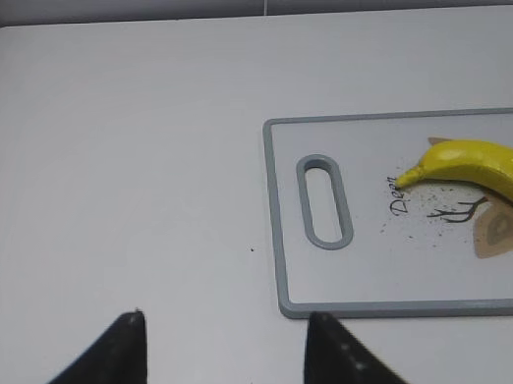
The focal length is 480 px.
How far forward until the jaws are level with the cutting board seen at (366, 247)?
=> 26.4 cm
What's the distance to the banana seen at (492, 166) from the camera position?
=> 40.9 cm
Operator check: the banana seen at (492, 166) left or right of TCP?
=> Right
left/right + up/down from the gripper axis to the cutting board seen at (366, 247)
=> Right 11.8 cm, then down 8.7 cm
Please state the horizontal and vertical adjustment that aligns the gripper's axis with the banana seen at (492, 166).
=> Right 22.7 cm, then down 2.7 cm
